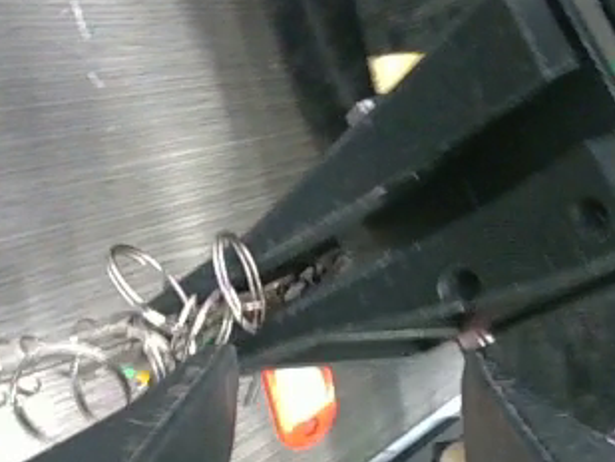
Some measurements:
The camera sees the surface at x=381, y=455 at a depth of 48.6 cm.
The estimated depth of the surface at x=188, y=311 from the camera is 18.5 cm.
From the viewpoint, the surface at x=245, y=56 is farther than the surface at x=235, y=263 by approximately 24.7 cm.
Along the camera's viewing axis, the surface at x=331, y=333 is 17.9 cm out.
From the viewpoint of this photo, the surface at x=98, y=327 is 34.4 cm away.
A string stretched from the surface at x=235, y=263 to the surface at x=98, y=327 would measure 17.9 cm.
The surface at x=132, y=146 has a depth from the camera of 37.1 cm.
